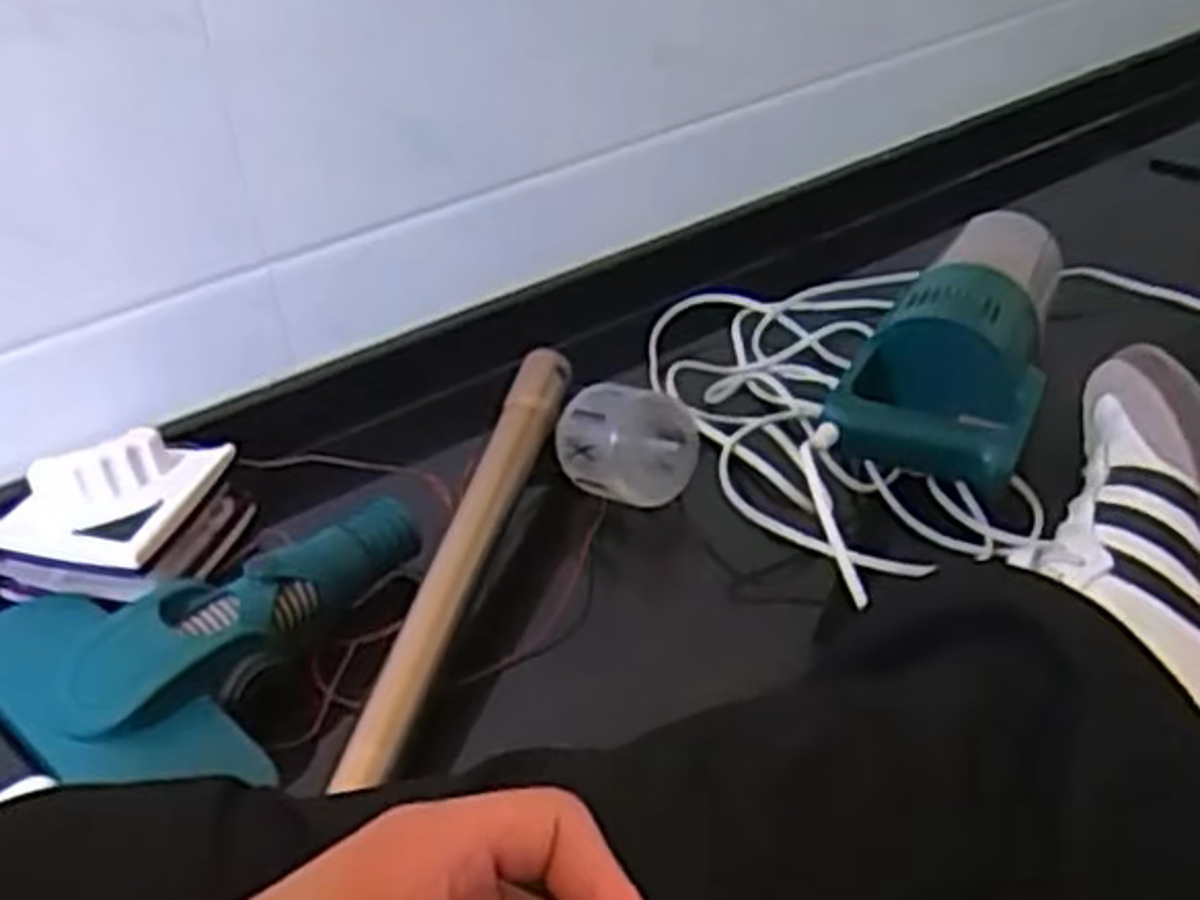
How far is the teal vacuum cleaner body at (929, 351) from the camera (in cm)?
73.1
